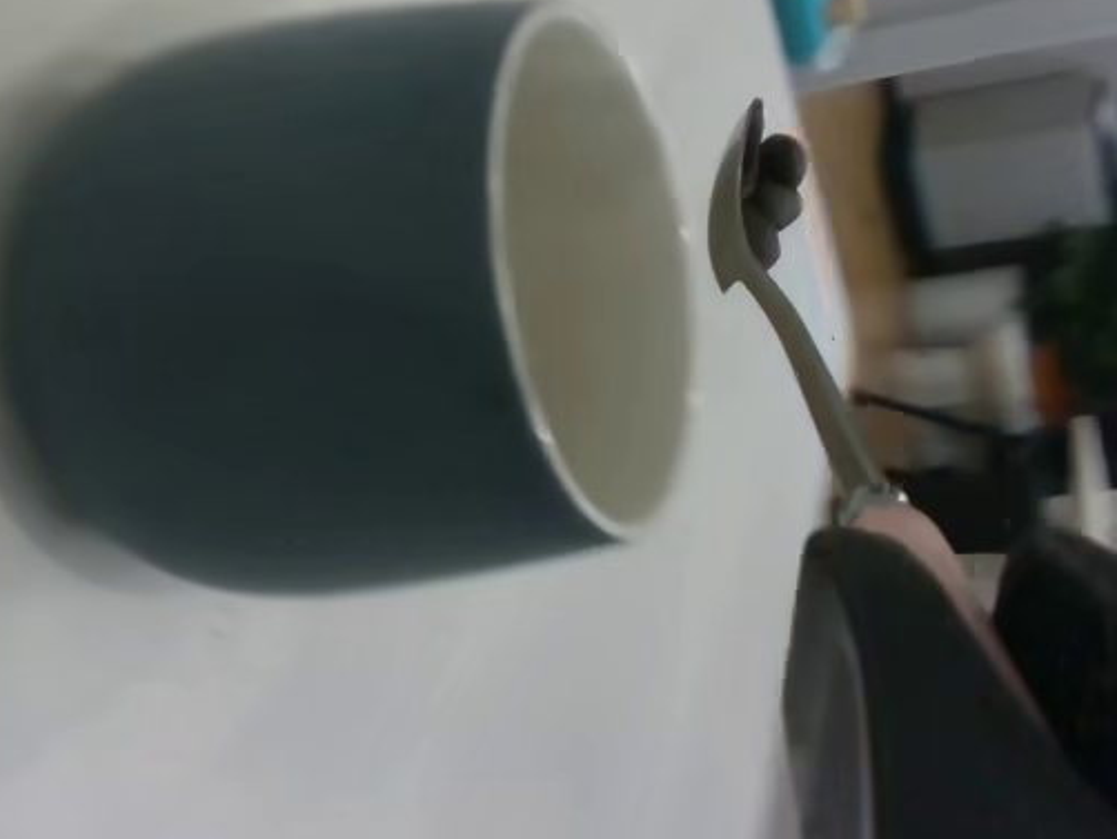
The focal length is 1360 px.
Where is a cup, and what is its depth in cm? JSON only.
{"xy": [343, 299], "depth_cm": 17.7}
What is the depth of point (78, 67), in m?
0.239
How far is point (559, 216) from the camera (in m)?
0.224
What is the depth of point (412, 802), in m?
0.307
